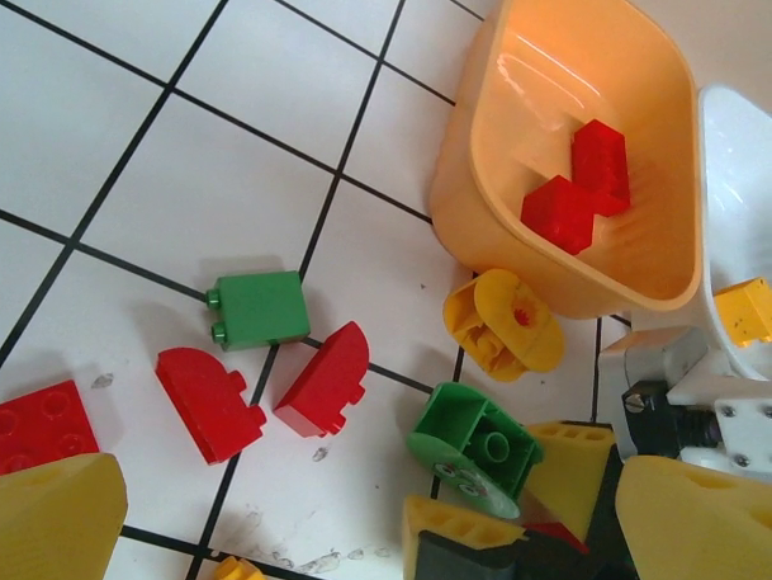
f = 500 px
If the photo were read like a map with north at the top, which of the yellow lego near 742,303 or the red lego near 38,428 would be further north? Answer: the yellow lego
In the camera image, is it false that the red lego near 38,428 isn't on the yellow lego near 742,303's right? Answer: no
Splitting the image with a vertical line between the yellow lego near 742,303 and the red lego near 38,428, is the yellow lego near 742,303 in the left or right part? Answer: right
